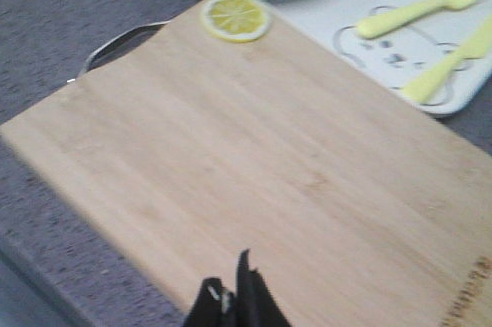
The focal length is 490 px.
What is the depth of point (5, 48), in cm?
39.9
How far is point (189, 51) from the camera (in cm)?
40.1
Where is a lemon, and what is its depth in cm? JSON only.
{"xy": [234, 16], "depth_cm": 42.4}
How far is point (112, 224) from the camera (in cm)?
30.9
